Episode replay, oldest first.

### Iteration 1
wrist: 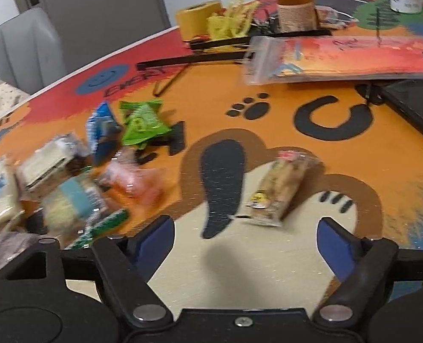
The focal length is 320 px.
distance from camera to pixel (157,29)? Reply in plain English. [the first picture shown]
It's about 76.4 inches away.
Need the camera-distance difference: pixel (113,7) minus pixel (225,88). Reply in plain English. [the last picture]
It's 55.3 inches farther away.

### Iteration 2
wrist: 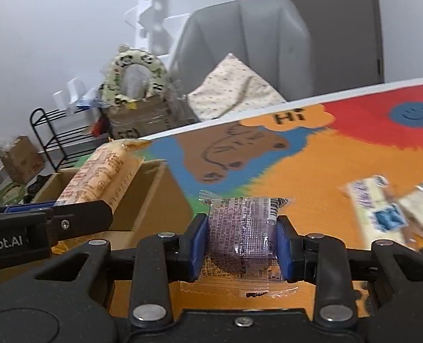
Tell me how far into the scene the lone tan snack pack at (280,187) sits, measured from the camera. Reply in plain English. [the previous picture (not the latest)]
I'd say 7.3 inches.
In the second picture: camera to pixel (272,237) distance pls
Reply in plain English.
Pixel (272,237) sits about 5.1 inches away.
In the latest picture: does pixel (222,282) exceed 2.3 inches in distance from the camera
yep
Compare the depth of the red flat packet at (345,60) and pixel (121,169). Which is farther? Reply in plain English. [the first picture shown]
The red flat packet at (345,60) is more distant.
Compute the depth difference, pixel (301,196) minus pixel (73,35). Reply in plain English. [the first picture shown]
Just about -59.5 inches.
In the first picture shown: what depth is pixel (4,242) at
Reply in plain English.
Close to 7.9 inches.
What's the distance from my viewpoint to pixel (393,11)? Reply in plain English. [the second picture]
About 56.7 inches from the camera.
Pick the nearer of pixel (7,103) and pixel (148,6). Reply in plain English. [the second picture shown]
It looks like pixel (148,6) is nearer.
